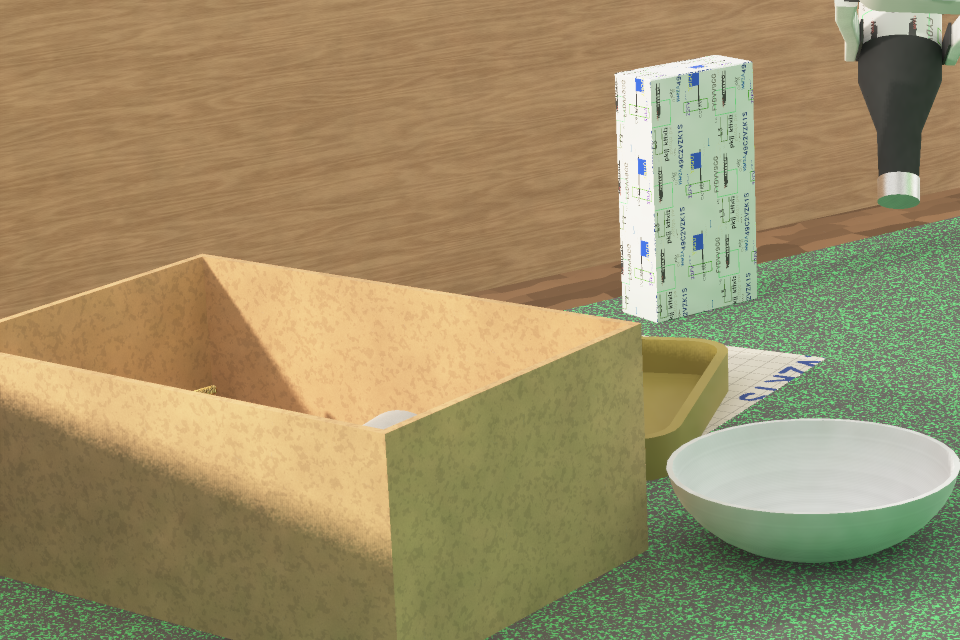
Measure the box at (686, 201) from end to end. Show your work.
Physical size ~ 16.9 cm
Opposite edges: (683, 61), (689, 315)
Size in pixels = sqrt((689 - 683)**2 + (315 - 61)**2) = 254 px
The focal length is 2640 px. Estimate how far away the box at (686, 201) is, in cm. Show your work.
Distance from the camera = focal length * physical size / size in pixels = 2640 * 16.9 / 254 = 175.7 cm
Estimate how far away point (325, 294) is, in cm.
143.4
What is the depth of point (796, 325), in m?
1.73
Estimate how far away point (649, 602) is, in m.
1.28
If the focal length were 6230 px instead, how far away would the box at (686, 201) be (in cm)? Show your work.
Distance from the camera = focal length * physical size / size in pixels = 6230 * 16.9 / 254 = 414.5 cm
